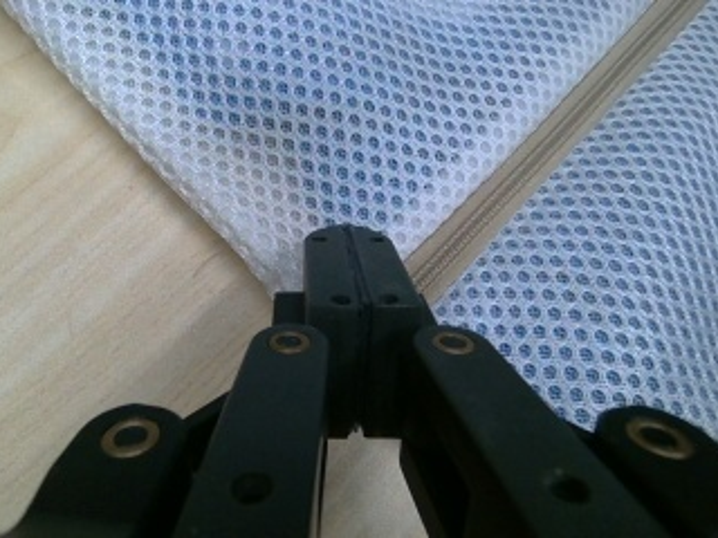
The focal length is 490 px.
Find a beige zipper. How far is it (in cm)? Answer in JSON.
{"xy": [440, 261], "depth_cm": 10.6}
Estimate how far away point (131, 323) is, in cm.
10.8
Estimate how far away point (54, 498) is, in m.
0.051
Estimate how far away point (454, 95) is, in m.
0.127
